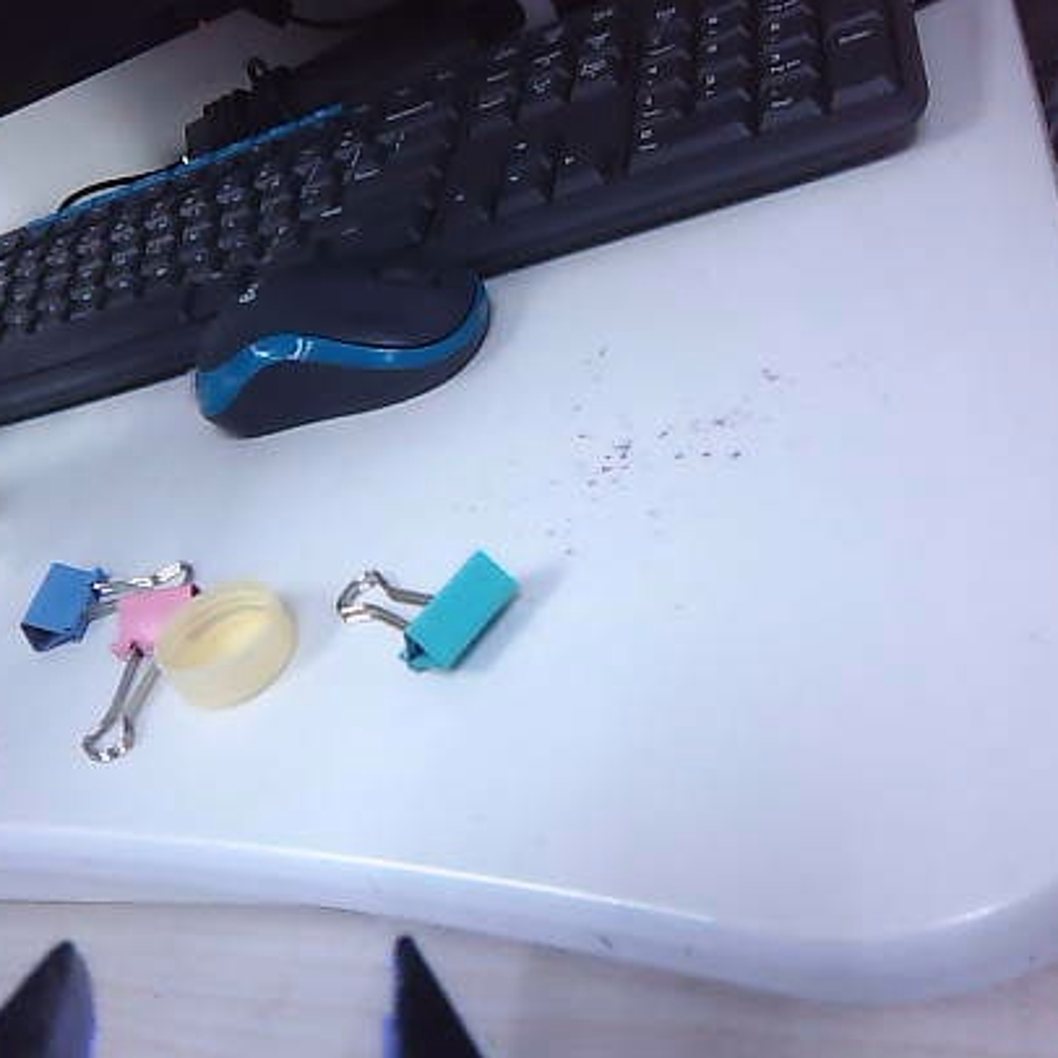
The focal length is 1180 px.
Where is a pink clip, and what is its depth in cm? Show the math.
Location: (147, 608)
Edge pixels: (113, 654), (164, 588)
Apparent span = sqrt((164 - 113)^2 + (654 - 588)^2) = 83 px
Physical span: about 2.2 cm
Distance = focal length * physical span / apparent span = 1180 * 2.2 / 83 = 31.3 cm
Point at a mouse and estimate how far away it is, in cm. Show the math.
Location: (321, 340)
Edge pixels: (197, 369), (489, 300)
Apparent span = sqrt((489 - 197)^2 + (369 - 300)^2) = 300 px
Physical span: about 9.2 cm
Distance = focal length * physical span / apparent span = 1180 * 9.2 / 300 = 36.2 cm
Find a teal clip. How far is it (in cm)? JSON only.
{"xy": [459, 613], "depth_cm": 24.9}
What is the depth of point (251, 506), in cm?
34.5
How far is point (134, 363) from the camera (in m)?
0.445
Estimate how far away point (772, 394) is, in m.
0.275
